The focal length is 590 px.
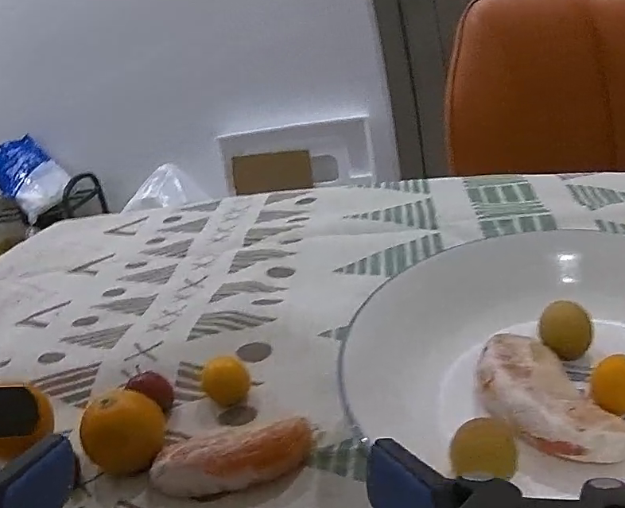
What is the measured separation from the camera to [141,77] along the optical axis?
1.775m

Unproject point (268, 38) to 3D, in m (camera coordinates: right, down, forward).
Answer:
(-0.113, -0.632, 1.660)

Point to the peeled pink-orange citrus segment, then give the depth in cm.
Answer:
[233,459], 22.0 cm

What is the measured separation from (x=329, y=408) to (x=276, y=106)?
157.3 cm

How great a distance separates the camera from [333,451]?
0.777 ft

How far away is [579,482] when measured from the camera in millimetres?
191

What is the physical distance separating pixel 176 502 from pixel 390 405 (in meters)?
0.095

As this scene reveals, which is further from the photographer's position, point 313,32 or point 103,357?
point 313,32

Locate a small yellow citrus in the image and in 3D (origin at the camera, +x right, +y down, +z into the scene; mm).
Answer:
(227, 379), at (-39, 59, 274)

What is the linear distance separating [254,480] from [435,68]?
156.1 cm

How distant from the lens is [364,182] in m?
1.760

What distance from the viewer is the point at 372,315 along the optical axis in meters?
0.265

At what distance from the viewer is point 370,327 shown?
0.257m

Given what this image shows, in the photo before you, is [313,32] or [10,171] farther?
[10,171]

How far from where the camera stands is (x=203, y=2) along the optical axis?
164.2 centimetres

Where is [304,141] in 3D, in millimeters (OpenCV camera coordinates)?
(-20, -332, 1746)

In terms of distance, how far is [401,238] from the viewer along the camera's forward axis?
0.411 m

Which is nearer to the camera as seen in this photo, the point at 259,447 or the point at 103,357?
the point at 259,447

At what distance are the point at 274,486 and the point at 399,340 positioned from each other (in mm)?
84

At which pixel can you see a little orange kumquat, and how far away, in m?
(619, 383), 0.213 m
